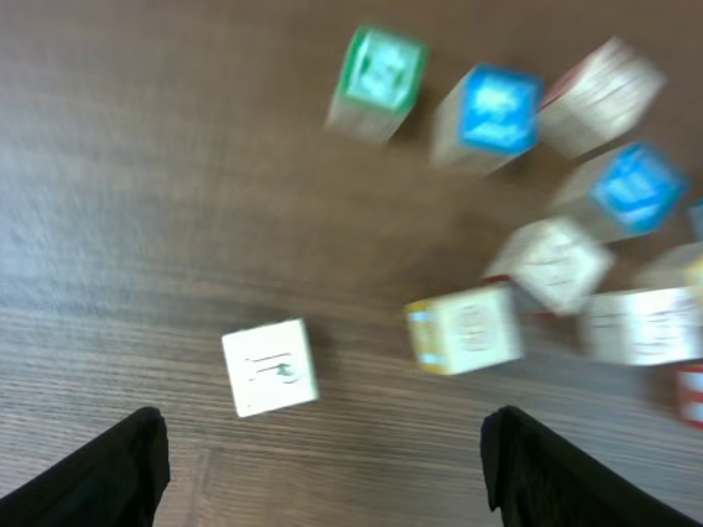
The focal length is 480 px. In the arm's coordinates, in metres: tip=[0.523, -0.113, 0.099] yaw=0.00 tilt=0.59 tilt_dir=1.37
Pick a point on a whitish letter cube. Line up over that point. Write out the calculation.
Whitish letter cube: at (271, 379)
Spot straight below the gripper: (302, 384)
Error right in the picture ≈ -0.011 m
Error up in the picture ≈ 0.002 m
Picture right, in the arm's axes = (cos(yaw), sin(yaw)) = (cos(0.00), sin(0.00)) = (1.000, 0.000)
Picture up, in the arm's axes = (-sin(yaw), cos(yaw)) = (0.000, 1.000)
Move = error right × picture right + error up × picture up = -0.011 × (1.000, 0.000) + 0.002 × (0.000, 1.000) = (-0.011, 0.002) m
Target = tip + move = (0.523, -0.113) + (-0.011, 0.002) = (0.512, -0.111) m
Distance to move = √((-0.011)² + 0.002²) = 0.011 m
Lined up before the move (within 0.02 m)? 0.011 < 0.02, so yes
